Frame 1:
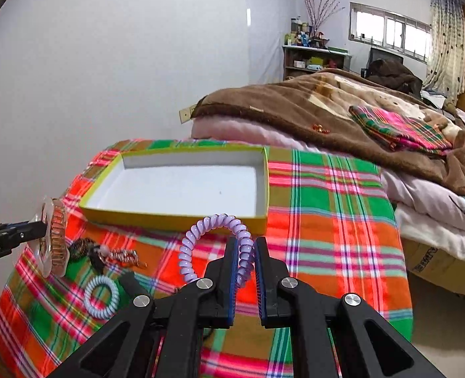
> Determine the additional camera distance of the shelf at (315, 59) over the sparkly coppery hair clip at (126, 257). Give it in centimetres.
about 160.7 centimeters
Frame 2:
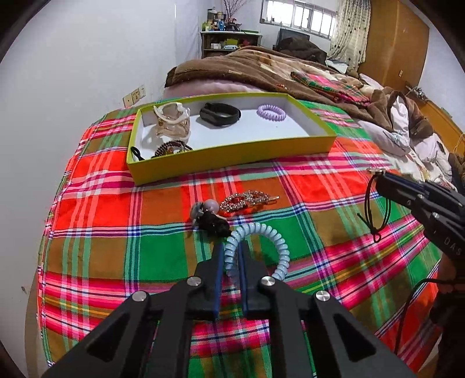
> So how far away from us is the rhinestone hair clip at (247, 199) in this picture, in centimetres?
about 17.4 centimeters
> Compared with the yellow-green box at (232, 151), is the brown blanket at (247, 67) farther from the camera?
yes
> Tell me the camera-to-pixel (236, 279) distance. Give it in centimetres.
about 11.9 centimeters
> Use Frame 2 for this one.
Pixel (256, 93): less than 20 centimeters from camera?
no
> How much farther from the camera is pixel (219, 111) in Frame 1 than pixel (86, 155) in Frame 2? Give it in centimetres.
33.9 centimeters
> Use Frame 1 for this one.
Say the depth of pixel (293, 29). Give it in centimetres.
about 183.0 centimeters
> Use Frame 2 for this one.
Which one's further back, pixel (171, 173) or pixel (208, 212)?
pixel (171, 173)
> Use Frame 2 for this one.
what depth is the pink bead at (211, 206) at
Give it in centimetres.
about 16.1 centimeters
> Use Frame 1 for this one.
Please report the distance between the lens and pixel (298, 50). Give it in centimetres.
about 188.0 centimeters
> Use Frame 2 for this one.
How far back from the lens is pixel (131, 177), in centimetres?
about 18.9 centimeters
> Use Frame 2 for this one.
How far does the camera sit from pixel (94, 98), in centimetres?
about 63.4 centimeters
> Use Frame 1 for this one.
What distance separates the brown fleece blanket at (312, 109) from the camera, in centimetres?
about 58.8 centimeters
